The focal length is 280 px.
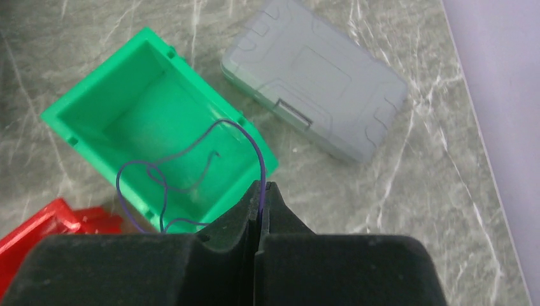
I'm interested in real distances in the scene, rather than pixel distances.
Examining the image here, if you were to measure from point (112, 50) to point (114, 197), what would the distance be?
0.557 ft

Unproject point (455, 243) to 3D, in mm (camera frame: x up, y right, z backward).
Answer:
(-120, 237, -358)

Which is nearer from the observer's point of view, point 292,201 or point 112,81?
point 112,81

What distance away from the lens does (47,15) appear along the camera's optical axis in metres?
0.313

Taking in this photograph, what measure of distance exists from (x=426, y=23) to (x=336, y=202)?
28.6 cm

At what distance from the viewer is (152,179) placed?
0.990 ft

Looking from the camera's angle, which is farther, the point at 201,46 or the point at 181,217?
the point at 201,46

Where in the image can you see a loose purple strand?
(262, 167)

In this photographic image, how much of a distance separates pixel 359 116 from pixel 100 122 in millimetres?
276

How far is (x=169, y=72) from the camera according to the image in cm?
29.9

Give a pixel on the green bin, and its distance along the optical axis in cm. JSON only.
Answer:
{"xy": [117, 89], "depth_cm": 26.8}

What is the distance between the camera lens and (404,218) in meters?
0.351

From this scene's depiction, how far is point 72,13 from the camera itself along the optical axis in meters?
0.317

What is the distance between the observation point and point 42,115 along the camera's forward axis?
0.746ft

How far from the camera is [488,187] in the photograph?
0.375 metres

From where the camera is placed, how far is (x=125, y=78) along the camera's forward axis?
266 millimetres

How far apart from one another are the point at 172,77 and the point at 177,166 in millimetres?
103

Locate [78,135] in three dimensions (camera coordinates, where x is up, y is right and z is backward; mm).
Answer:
(14, -167, -232)

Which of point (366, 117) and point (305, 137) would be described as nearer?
point (366, 117)
